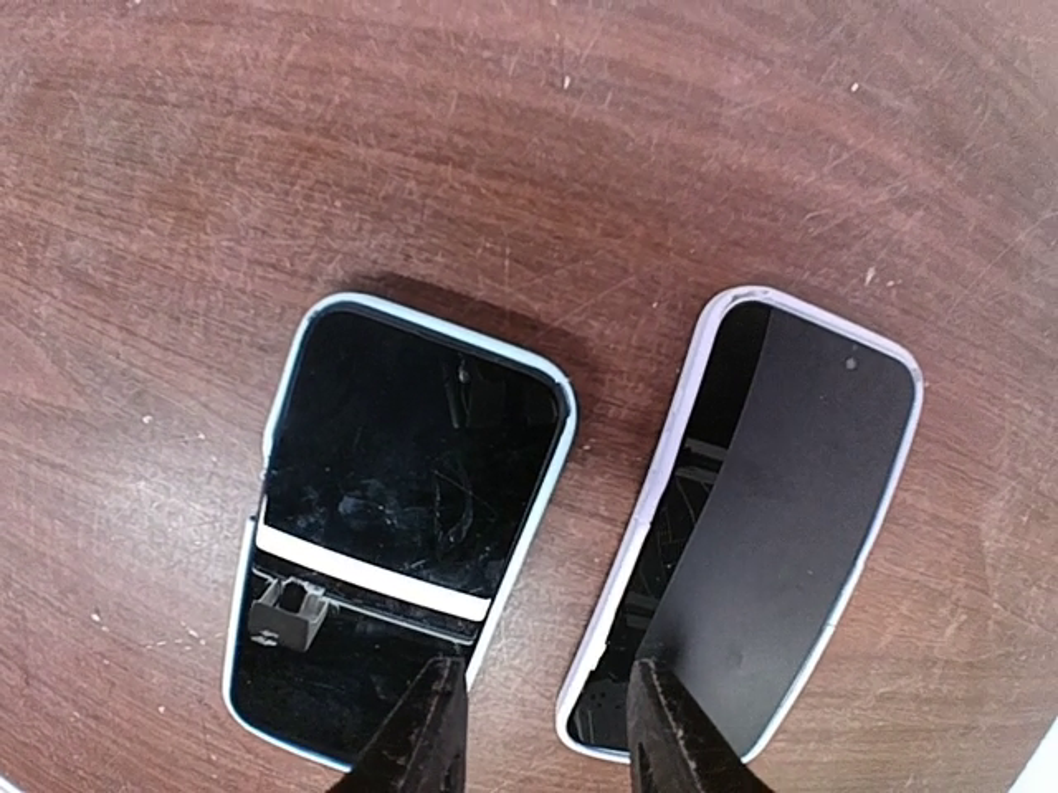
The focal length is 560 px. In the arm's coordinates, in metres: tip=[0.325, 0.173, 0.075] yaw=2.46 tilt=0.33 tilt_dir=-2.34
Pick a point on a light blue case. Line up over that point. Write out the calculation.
Light blue case: at (405, 512)
Where the gripper would land: (539, 563)
Offset right in the picture ≈ -0.034 m
Offset up in the picture ≈ 0.020 m
Picture right, in the arm's axes = (cos(yaw), sin(yaw)) = (cos(2.46), sin(2.46)) = (-0.777, 0.630)
Picture up, in the arm's axes = (-sin(yaw), cos(yaw)) = (-0.630, -0.777)
Move = offset right × picture right + offset up × picture up = -0.034 × (-0.777, 0.630) + 0.020 × (-0.630, -0.777) = (0.014, -0.037) m
Goal = tip + move = (0.325, 0.173) + (0.014, -0.037) = (0.339, 0.136) m
Distance to move = √(0.014² + (-0.037)²) = 0.040 m
Lined up to begin with (within 0.02 m)? 0.040 ≥ 0.02, so no
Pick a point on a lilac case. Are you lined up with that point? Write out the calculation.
Lilac case: at (761, 529)
Where the gripper would land: (539, 563)
Offset right in the picture ≈ 0.062 m
Offset up in the picture ≈ 0.011 m
Picture right, in the arm's axes = (cos(yaw), sin(yaw)) = (cos(2.46), sin(2.46)) = (-0.777, 0.630)
Picture up, in the arm's axes = (-sin(yaw), cos(yaw)) = (-0.630, -0.777)
Move = offset right × picture right + offset up × picture up = 0.062 × (-0.777, 0.630) + 0.011 × (-0.630, -0.777) = (-0.055, 0.031) m
Goal = tip + move = (0.325, 0.173) + (-0.055, 0.031) = (0.270, 0.204) m
Distance to move = √((-0.055)² + 0.031²) = 0.063 m
Lined up (within 0.02 m)? 0.063 ≥ 0.02, so no
